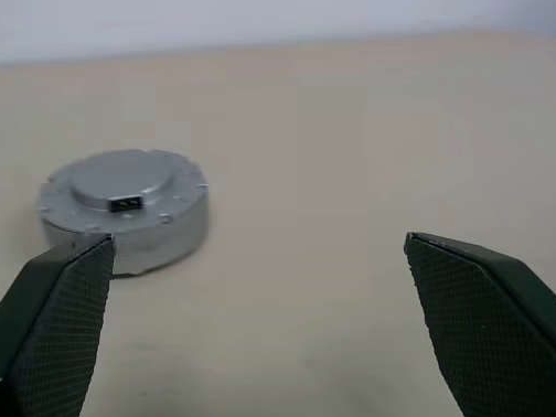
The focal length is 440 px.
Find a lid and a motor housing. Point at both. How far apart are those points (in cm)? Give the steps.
Lid: pixel (124, 179), depth ≈ 21.9 cm
Motor housing: pixel (128, 246), depth ≈ 20.1 cm
Gap across the image ≈ 3.3 cm
Depth gap = 21.9 − 20.1 = 1.8 cm
Straight-line distance = √(gap across the image² + depth gap²) = √(3.3² + 1.8²) = 3.8 cm
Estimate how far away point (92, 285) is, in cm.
8.4
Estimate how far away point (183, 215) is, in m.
0.210
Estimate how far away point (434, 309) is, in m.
0.090
